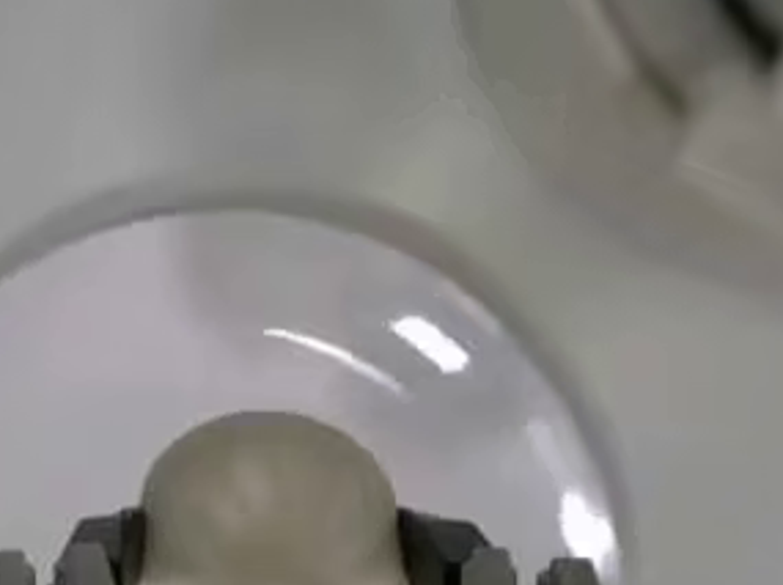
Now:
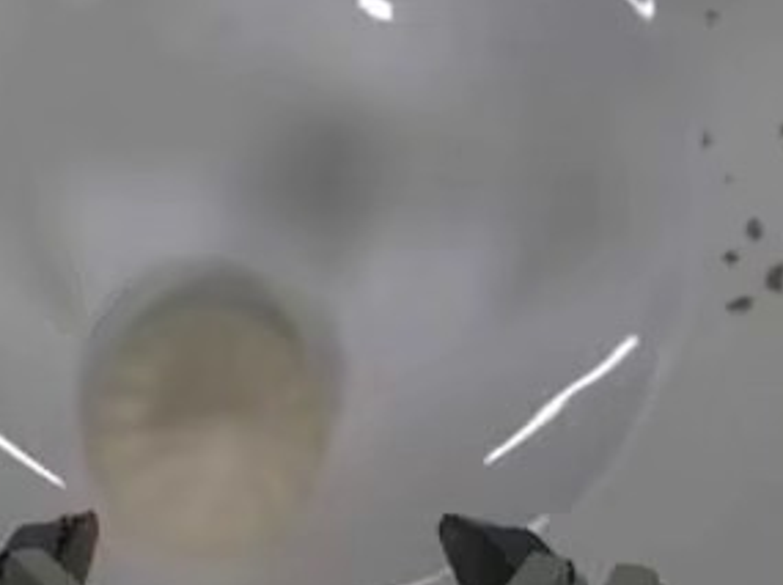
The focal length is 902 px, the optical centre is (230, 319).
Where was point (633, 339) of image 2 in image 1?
out of view
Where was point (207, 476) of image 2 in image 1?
out of view
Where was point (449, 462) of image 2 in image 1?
out of view
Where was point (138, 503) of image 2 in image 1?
out of view
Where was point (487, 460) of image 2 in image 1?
out of view
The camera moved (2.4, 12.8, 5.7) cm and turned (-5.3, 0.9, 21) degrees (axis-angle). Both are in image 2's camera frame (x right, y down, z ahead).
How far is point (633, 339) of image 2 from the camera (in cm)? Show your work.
Same point in image 1: out of view, so can't triangulate
Estimated depth ≈ 33.2 cm
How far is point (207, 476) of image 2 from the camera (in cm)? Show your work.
Same point in image 1: out of view, so can't triangulate
Estimated depth ≈ 30.0 cm
